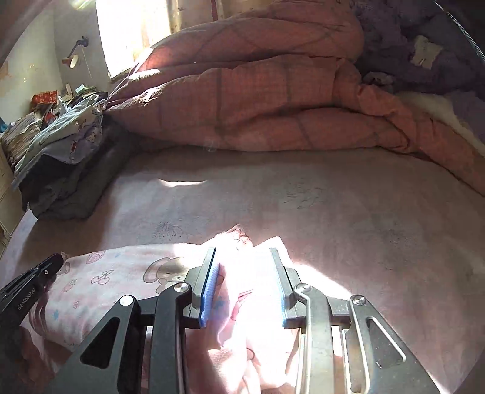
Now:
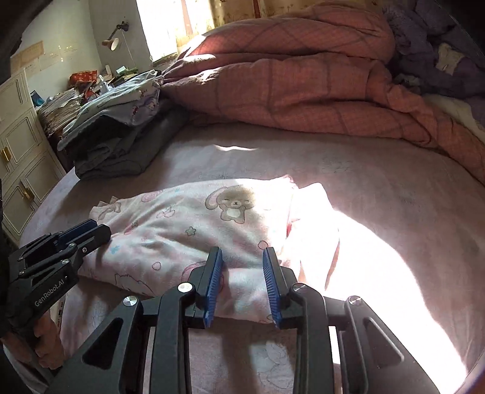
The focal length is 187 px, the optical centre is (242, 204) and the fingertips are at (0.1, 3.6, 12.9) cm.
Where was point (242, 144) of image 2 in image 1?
[190, 176]
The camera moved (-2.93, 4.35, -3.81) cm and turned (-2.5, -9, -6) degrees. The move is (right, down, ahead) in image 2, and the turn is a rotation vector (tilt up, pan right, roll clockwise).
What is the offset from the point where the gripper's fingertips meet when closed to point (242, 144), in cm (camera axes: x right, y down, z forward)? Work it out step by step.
Match in image 1: (190, 176)
Lens distortion: small
With the camera's turn undone = (190, 176) rotated by (2.5, 9, 6) degrees = (224, 165)
Shift in y = 165 - 144 = 21 px
Pixels from centre = 165 - 204 = -39 px
Depth = (focal length * move down - pixels from centre * move ahead) / shift = (187 * 4.35 - (-39) * (-3.81)) / 21 = (813.45 - 148.59) / 21 = 664.86 / 21 = 31.7 cm
Right of the camera ≈ 0.1 cm
Down from the camera ≈ -10.6 cm
From the fingertips = (right, down, depth) - fingertips = (0.1, -10.6, 31.7) - (0.1, 3.6, 12.9) = (0.0, -14.2, 18.8) cm
Would the fingertips close on that exact spot? no
